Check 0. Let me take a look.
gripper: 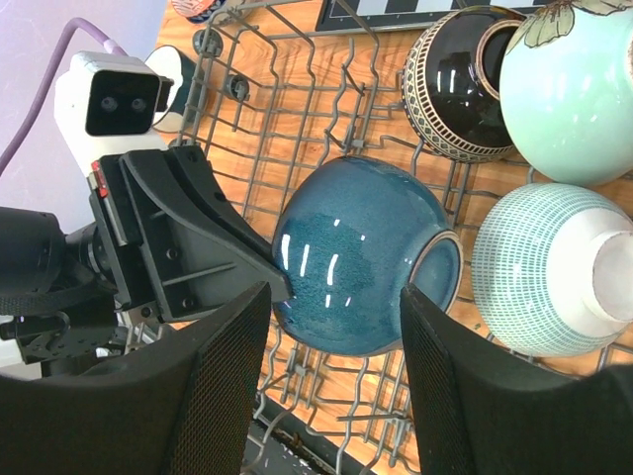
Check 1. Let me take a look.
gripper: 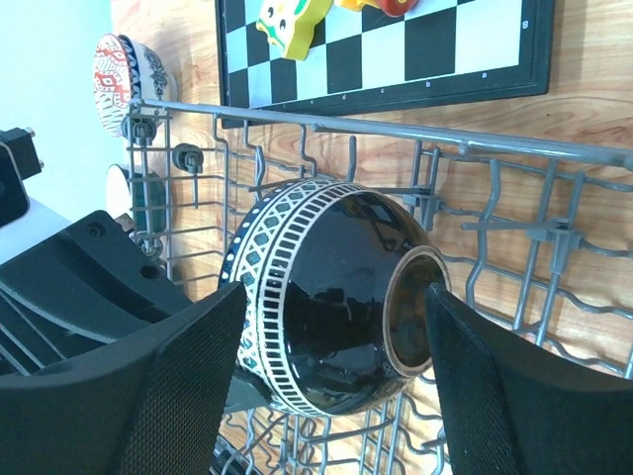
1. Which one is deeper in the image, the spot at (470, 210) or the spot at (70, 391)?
the spot at (470, 210)
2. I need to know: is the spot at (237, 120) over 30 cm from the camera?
yes
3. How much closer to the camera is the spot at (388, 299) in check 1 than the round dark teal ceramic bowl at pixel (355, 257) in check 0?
5 cm
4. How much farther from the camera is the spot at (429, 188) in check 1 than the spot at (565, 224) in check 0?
5 cm
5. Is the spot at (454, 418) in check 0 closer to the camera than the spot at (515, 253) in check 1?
yes
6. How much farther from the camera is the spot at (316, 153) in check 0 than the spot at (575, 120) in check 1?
26 cm
